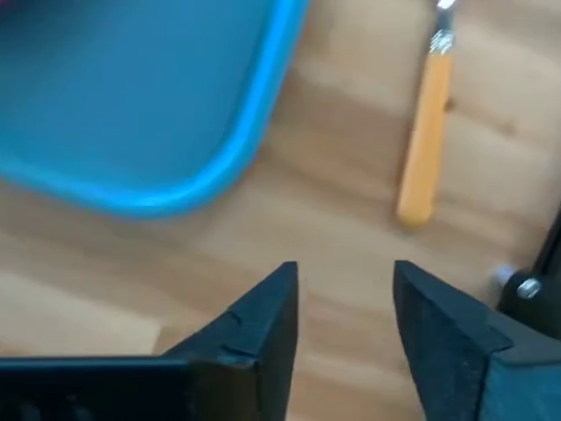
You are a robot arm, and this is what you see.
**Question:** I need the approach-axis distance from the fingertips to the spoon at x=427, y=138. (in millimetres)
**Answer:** ~123 mm

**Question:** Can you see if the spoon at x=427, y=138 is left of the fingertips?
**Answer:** Nope

